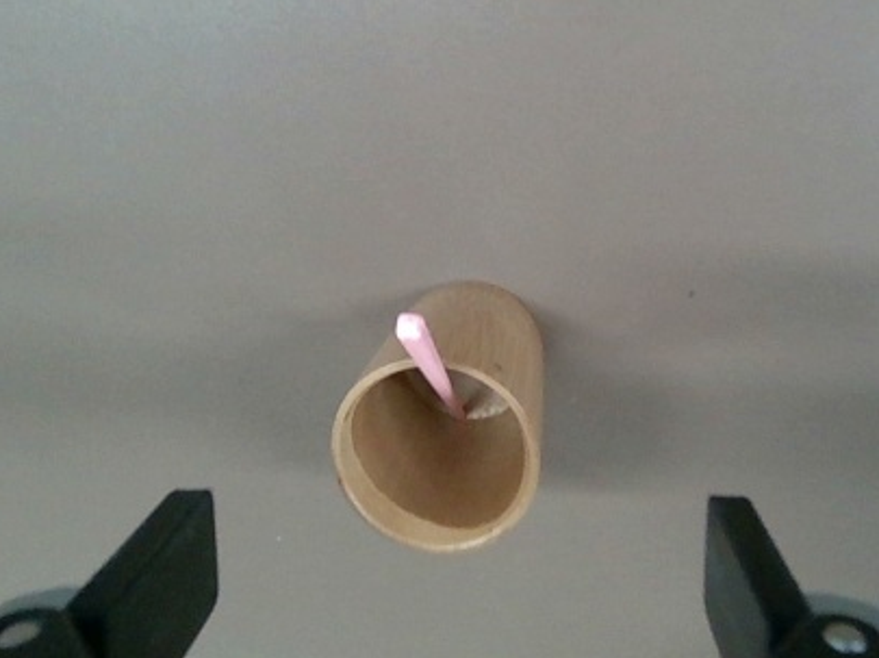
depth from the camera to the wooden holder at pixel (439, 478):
38.6 centimetres
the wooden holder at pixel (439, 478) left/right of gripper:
left
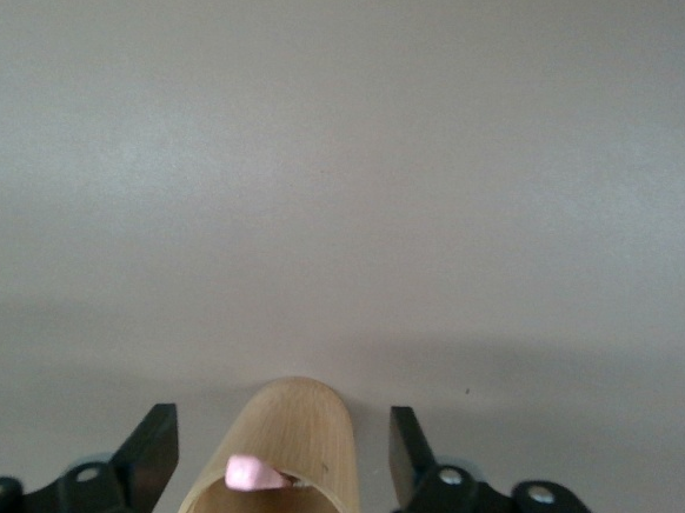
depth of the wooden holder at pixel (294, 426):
23.5 centimetres
